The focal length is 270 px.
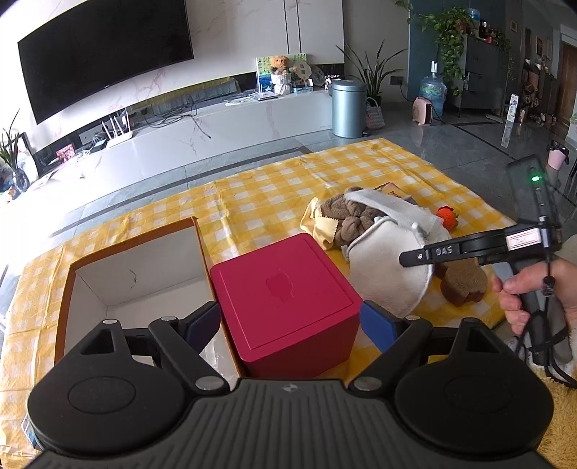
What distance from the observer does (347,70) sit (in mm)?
1808

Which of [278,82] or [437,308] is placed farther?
[278,82]

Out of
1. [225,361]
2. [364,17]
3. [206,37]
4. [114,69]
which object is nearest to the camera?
[225,361]

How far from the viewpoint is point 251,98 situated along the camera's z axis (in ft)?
5.252

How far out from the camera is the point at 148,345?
0.271ft

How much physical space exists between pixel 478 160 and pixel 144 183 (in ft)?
7.227

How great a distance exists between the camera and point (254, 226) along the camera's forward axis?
47.4 centimetres

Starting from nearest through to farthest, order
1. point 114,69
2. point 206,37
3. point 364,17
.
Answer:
point 114,69
point 206,37
point 364,17

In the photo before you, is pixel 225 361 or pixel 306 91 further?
pixel 306 91

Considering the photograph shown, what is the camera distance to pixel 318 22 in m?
1.475

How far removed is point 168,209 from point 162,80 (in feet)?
4.589

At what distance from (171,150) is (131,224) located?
116.6 cm

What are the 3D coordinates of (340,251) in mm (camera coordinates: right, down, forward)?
(79, 16, 420)

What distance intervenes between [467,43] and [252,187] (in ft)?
8.899

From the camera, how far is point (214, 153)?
1622mm

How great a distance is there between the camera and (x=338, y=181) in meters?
0.569

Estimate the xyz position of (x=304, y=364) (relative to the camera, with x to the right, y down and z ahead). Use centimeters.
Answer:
(1.4, 11.6, 23.6)

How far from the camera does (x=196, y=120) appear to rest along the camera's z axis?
1440mm

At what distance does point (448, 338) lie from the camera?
0.079 m

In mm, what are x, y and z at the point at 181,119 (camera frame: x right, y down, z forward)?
(-654, -735, 1428)

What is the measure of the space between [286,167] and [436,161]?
125.5 cm

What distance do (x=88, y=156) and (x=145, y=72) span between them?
0.618m

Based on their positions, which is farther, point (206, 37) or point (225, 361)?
point (206, 37)
